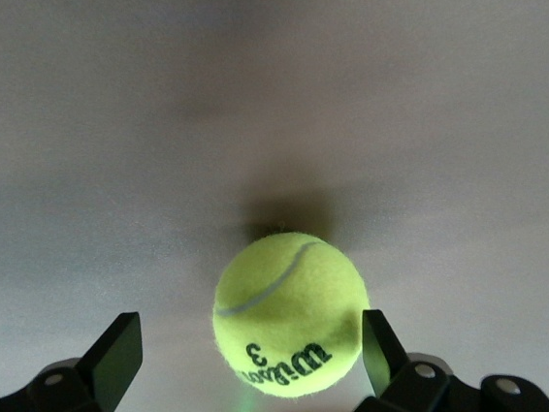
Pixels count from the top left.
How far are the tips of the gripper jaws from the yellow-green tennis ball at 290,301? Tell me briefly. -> Right now, the yellow-green tennis ball at 290,301 is 34 mm from the gripper tips.
